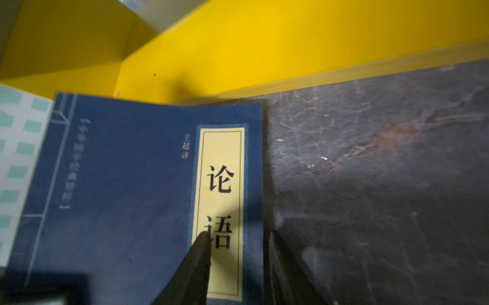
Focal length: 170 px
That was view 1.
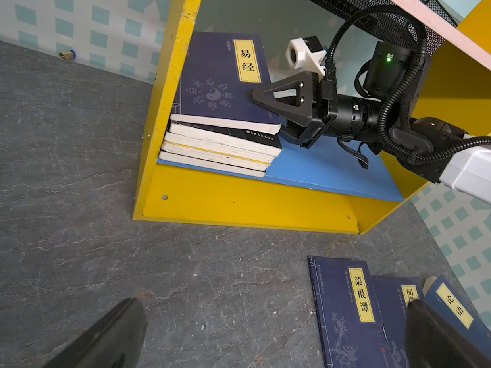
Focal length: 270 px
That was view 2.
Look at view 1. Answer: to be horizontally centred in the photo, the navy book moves right.
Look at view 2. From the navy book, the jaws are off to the left as seen in the photo.
